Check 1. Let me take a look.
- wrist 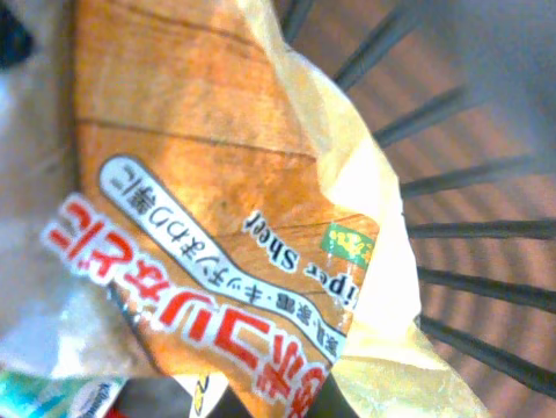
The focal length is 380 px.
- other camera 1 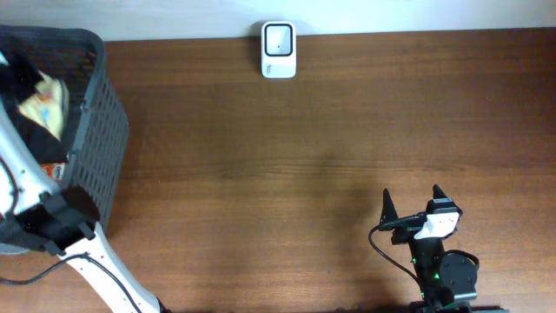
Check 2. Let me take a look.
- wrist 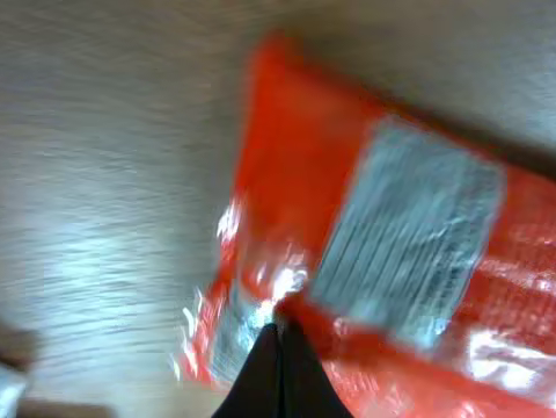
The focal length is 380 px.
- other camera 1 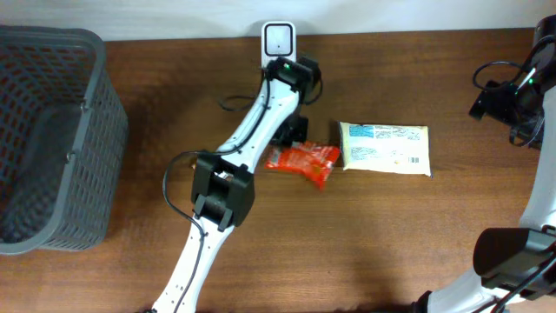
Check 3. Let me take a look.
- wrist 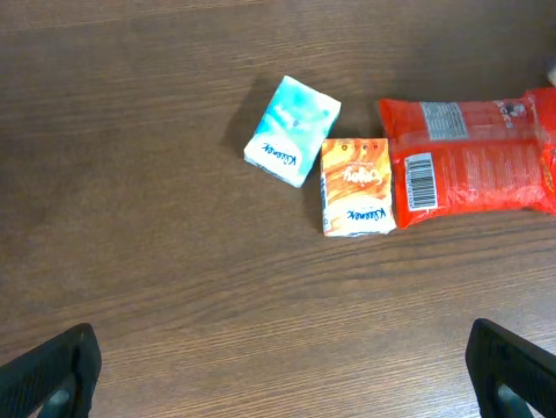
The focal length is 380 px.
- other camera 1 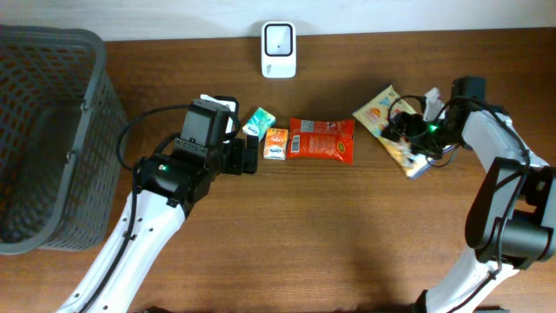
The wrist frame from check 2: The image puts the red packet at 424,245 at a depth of 10 centimetres.
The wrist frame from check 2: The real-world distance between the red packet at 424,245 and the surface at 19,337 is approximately 16 centimetres.
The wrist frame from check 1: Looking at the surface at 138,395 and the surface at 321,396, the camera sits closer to the surface at 321,396.
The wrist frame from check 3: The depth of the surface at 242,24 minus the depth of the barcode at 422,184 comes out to 6 centimetres.
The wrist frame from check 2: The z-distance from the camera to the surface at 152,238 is 12 centimetres.
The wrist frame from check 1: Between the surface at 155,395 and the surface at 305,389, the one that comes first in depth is the surface at 305,389.
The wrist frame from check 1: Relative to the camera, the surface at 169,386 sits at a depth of 32 centimetres.
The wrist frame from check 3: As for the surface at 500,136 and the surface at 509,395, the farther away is the surface at 500,136.
